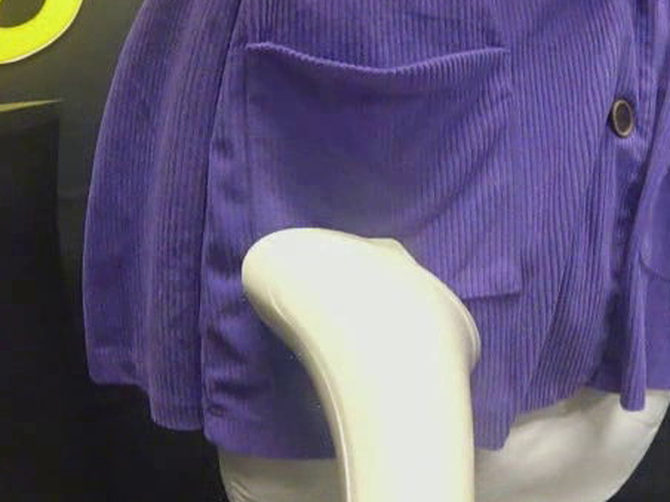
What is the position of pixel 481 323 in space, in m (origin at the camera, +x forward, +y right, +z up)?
(0.221, 0.069, -0.039)

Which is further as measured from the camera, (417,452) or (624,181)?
(624,181)

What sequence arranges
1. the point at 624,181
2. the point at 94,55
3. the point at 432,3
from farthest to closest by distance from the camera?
the point at 94,55, the point at 624,181, the point at 432,3

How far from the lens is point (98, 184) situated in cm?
22.1

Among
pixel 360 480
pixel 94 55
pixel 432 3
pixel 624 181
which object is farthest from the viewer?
pixel 94 55

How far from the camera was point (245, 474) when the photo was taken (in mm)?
246

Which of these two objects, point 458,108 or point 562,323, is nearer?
point 458,108

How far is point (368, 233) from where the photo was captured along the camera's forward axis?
0.700 feet

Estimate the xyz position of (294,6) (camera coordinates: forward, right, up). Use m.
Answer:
(0.182, -0.021, 0.120)

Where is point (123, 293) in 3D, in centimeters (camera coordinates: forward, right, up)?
(23.9, -11.2, -2.1)

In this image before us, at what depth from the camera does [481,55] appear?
0.197 m

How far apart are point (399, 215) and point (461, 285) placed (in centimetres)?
4.7

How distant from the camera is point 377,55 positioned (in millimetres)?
193

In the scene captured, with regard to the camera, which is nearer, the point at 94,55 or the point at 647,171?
the point at 647,171

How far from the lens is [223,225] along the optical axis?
20.0 cm

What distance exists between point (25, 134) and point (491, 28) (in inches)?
9.15

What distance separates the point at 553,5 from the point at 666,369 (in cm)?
27.2

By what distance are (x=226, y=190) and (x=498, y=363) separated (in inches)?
6.30

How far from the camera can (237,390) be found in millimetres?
213

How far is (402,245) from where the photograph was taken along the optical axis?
0.708ft

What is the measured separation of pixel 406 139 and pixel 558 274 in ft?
0.345

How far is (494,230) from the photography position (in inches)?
8.58

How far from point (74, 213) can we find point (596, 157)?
71.1 centimetres
